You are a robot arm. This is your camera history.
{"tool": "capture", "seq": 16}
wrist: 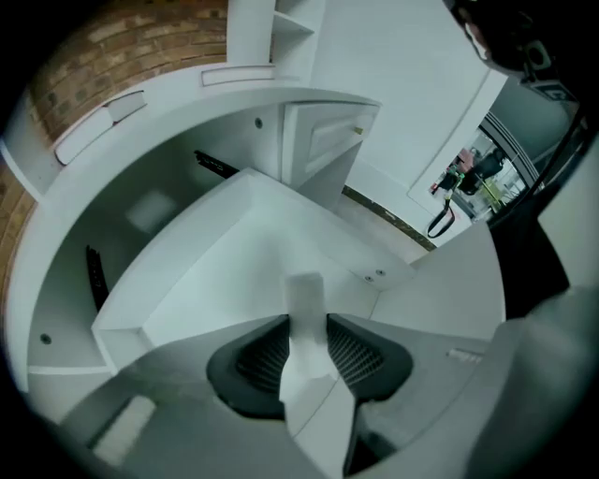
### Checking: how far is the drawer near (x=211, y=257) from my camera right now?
0.208 metres.

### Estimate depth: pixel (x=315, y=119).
0.170 metres.

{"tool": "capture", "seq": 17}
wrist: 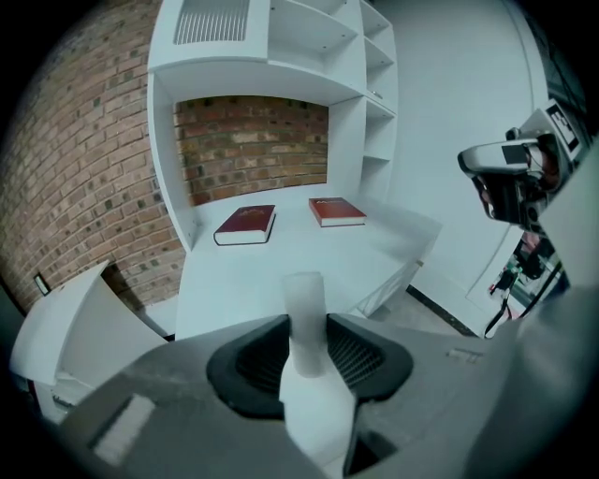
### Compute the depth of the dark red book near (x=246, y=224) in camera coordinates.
0.397 metres.

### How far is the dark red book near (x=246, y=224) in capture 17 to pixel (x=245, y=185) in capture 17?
0.339 metres.

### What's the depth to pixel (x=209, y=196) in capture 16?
0.174 metres.

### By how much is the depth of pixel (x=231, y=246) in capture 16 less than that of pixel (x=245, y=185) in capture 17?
0.404 metres.

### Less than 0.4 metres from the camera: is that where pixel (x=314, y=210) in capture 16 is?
Yes.

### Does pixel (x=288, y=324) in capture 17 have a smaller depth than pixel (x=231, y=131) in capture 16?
Yes.

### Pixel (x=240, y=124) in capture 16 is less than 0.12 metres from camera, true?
No.

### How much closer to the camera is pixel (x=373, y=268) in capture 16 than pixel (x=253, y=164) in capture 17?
0.407 metres.

